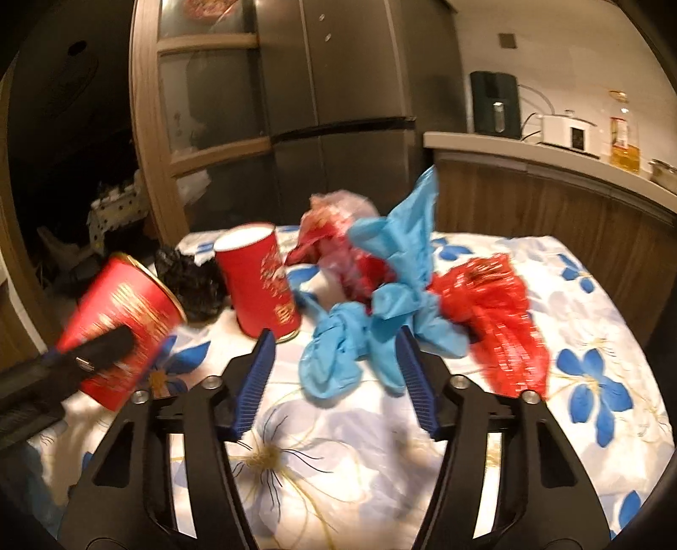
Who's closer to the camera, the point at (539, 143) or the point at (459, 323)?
the point at (459, 323)
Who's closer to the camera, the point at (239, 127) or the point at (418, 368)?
the point at (418, 368)
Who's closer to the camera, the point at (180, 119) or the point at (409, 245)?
the point at (409, 245)
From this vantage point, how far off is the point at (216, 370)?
approx. 179 millimeters
